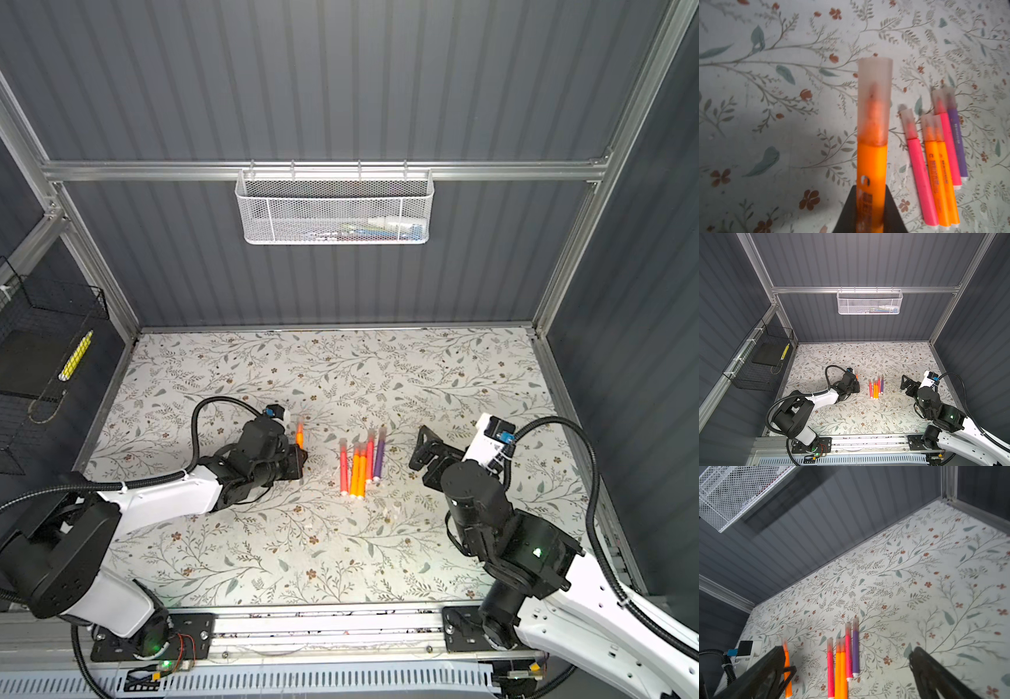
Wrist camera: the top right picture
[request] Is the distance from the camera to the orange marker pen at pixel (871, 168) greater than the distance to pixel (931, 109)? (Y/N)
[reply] N
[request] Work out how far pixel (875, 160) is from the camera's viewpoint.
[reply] 0.065 meters
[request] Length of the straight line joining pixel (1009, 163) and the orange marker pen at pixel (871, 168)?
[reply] 0.339 meters
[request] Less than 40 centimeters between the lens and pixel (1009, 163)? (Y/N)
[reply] Y
